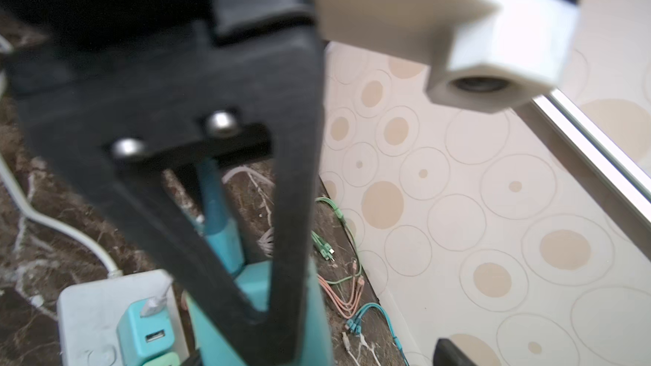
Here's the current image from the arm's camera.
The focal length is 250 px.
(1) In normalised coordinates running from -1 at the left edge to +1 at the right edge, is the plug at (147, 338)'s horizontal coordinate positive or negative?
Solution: negative
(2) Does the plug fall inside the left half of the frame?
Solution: yes
